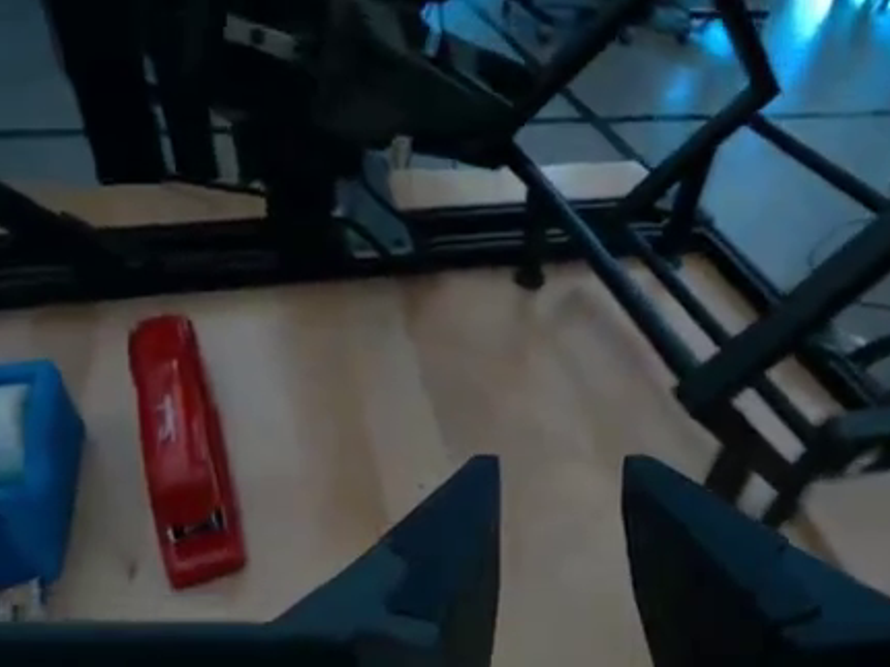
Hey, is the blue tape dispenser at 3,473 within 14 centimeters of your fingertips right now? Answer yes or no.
No.

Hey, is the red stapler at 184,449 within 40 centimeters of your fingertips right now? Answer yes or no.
Yes.

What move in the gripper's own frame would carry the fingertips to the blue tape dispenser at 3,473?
24.8 centimeters left, 10.5 centimeters down, 18.5 centimeters forward.

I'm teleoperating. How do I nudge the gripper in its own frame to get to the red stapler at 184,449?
16.9 centimeters left, 10.3 centimeters down, 20.8 centimeters forward.

